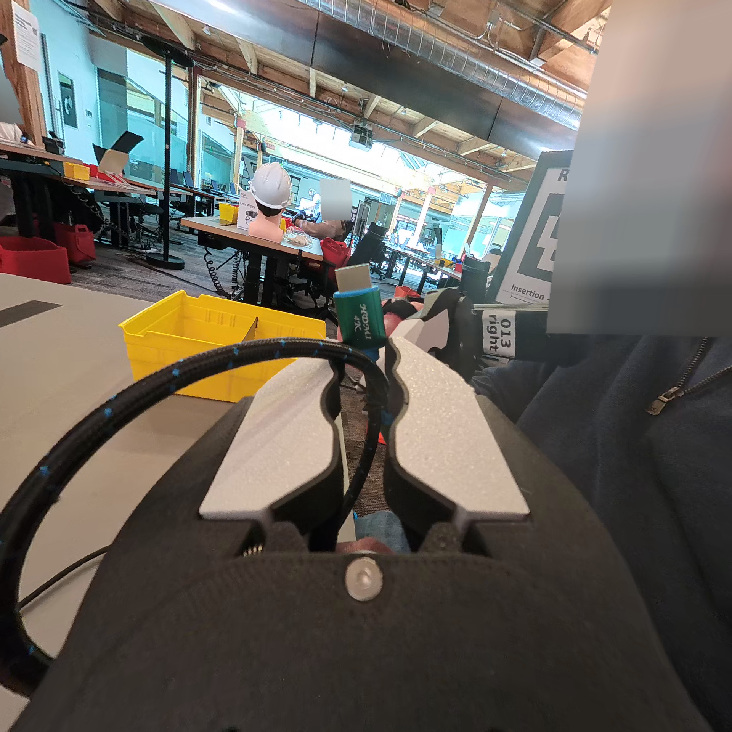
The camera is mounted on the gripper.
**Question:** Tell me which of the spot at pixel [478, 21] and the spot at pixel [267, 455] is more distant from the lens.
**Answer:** spot at pixel [478, 21]

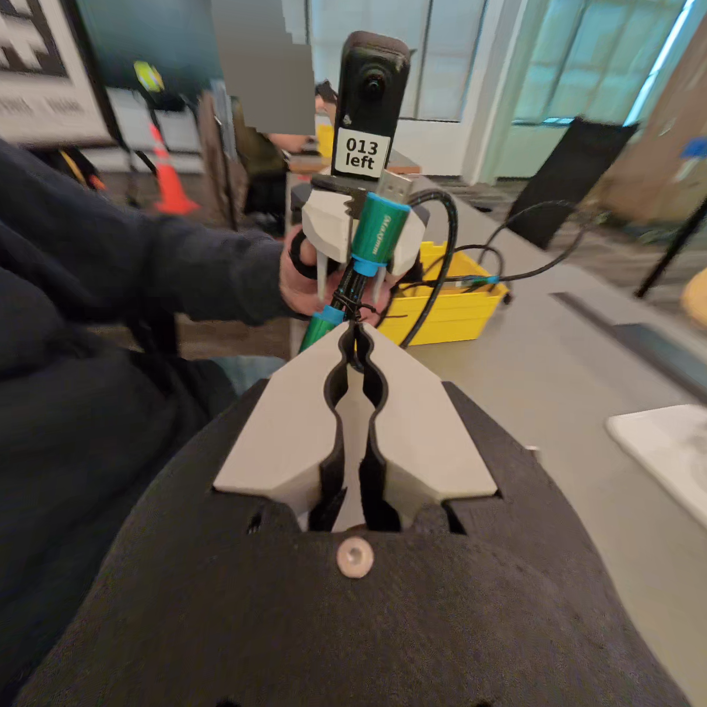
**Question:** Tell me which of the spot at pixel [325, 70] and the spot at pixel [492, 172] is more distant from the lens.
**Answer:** spot at pixel [492, 172]

